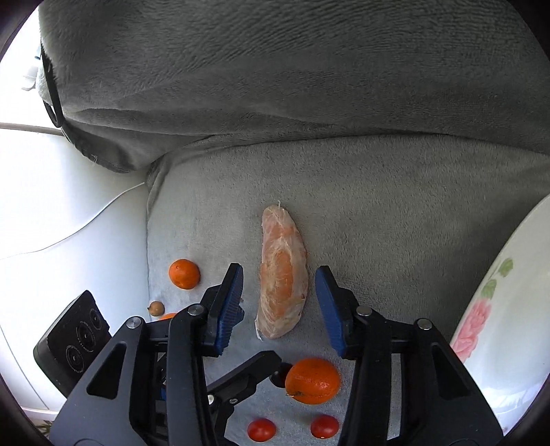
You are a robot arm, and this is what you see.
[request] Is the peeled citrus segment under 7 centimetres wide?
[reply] yep
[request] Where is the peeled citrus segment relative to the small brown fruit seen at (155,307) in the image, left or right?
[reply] right
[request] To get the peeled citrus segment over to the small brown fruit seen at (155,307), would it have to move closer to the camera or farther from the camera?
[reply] farther
